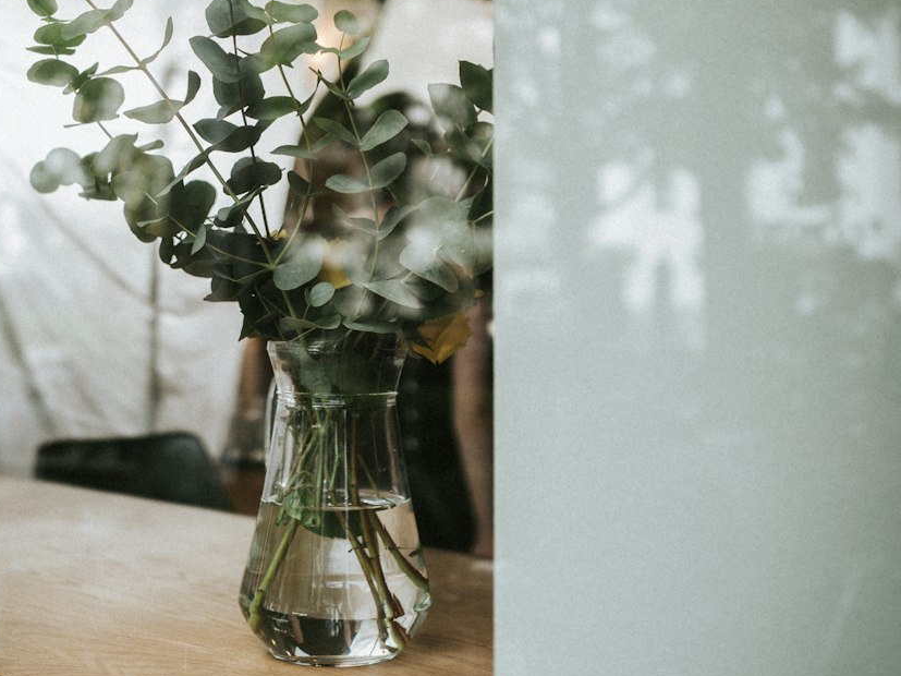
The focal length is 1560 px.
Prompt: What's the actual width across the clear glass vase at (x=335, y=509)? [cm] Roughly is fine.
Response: approx. 11 centimetres

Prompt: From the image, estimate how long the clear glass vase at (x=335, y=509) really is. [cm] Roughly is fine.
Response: approx. 24 centimetres

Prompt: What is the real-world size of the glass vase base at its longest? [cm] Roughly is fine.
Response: approx. 11 centimetres

